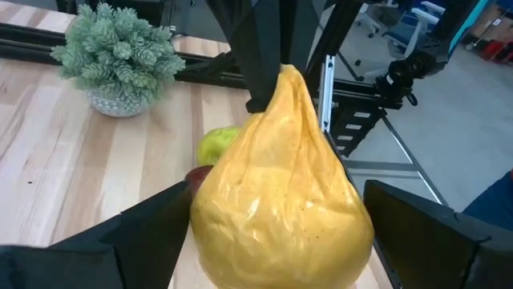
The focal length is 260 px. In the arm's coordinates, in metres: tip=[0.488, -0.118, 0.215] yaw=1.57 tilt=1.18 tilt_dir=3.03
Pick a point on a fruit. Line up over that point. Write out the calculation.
Fruit: at (280, 204)
Where the gripper would land: (282, 192)
Offset right in the image ≈ -0.008 m
Offset up in the image ≈ -0.020 m
Image right, in the arm's axes = (cos(yaw), sin(yaw)) = (cos(1.57), sin(1.57)) = (0.001, 1.000)
Image up, in the arm's axes = (-sin(yaw), cos(yaw)) = (-1.000, 0.001)
Move = offset right × image right + offset up × image up = -0.008 × (0.001, 1.000) + (-0.020) × (-1.000, 0.001) = (0.020, -0.008) m
New position = tip + move = (0.488, -0.118) + (0.020, -0.008) = (0.508, -0.126) m
Length of the move = √(0.020² + (-0.008)²) = 0.022 m
Already lined up (within 0.02 m)? 0.022 ≥ 0.02, so no
